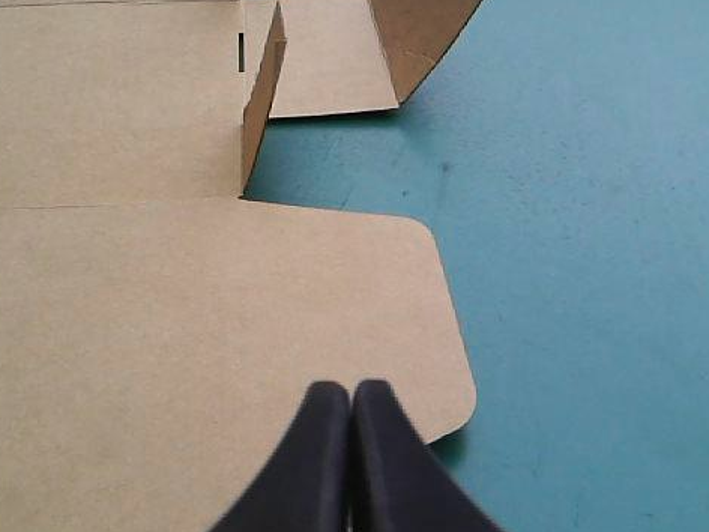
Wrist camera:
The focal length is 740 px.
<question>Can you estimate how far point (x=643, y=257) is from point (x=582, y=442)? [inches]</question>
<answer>5.2</answer>
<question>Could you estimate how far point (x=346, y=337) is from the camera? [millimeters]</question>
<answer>342</answer>
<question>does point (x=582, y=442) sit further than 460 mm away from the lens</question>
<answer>no</answer>
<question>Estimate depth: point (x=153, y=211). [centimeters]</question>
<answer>39.7</answer>
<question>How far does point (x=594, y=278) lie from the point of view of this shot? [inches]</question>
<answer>15.2</answer>
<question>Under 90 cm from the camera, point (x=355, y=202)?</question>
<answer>yes</answer>
